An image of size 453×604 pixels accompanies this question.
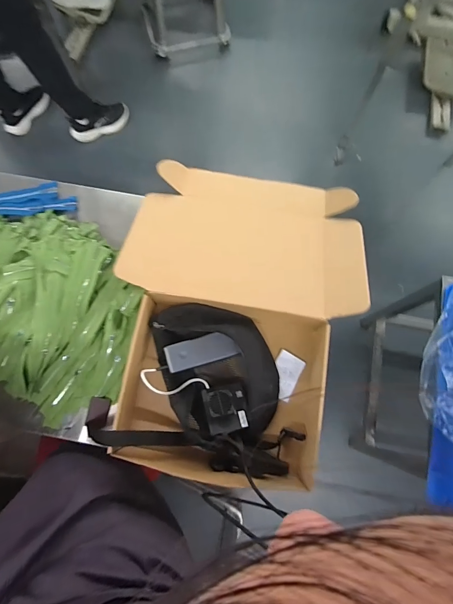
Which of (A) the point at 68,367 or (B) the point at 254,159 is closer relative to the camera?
(A) the point at 68,367

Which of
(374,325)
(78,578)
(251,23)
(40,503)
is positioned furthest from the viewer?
(251,23)

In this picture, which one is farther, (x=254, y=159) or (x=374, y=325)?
(x=254, y=159)

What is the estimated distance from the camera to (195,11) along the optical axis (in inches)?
68.72

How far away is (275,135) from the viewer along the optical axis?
1.977m

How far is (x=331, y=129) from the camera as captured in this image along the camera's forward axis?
184.8 centimetres

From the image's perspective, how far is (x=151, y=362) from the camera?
0.618 m

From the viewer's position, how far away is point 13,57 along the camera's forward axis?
48.67 inches

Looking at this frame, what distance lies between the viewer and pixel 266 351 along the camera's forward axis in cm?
61.2

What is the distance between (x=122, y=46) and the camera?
5.258ft

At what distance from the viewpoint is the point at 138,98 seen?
1.642 metres

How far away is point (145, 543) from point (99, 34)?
205.0 cm

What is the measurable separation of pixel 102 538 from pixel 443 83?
207.9 centimetres

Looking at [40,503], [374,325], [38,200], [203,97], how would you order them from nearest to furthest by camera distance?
[40,503] → [38,200] → [374,325] → [203,97]

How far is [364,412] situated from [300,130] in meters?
1.603

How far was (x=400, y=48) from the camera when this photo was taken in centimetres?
157.7

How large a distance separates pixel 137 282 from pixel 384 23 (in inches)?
74.70

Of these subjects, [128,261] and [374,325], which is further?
[374,325]

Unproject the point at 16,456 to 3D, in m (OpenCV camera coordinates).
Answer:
(-0.659, 0.485, 1.035)

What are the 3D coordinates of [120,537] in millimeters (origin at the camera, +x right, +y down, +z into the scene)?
(-154, 343, 480)

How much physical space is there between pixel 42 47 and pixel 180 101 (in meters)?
0.657

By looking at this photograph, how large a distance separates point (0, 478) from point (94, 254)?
88.3cm

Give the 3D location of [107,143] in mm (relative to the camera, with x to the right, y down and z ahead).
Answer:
(-607, -810, 1686)
